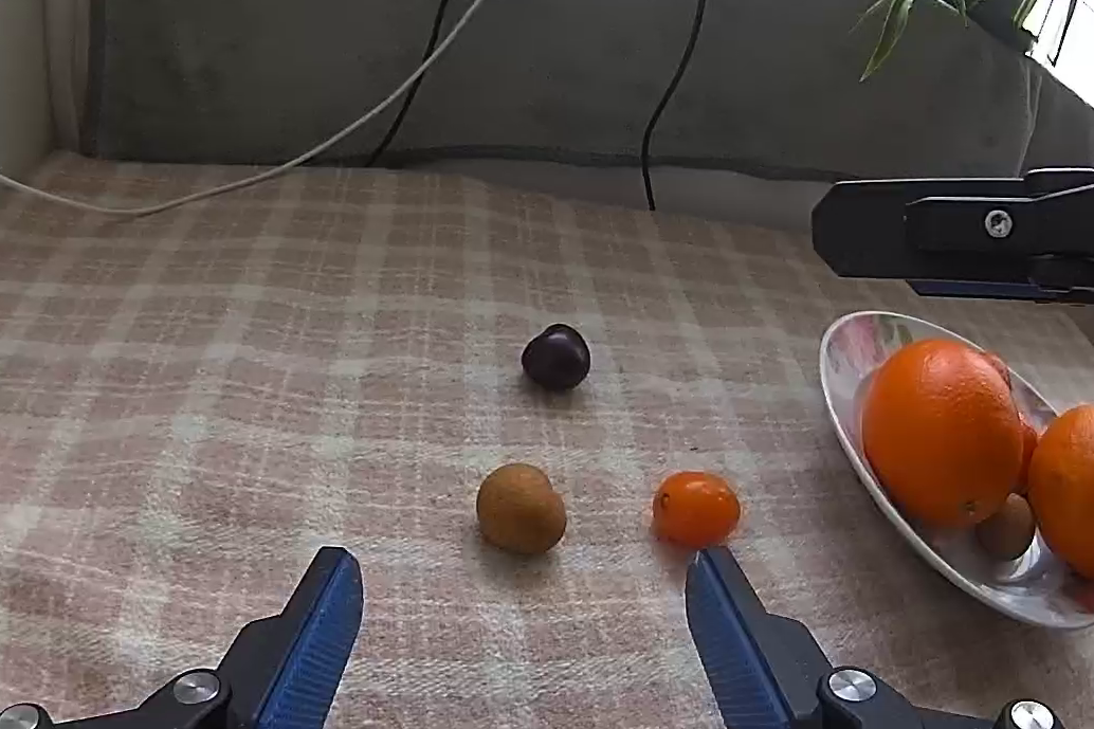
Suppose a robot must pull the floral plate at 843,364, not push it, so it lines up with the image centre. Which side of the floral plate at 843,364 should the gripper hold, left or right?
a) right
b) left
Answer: b
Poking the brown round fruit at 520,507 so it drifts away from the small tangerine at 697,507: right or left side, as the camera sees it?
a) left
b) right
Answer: b
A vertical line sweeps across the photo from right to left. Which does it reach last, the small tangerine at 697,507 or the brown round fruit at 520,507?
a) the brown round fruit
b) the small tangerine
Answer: a
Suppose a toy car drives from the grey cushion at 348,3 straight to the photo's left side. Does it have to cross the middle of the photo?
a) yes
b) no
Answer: b
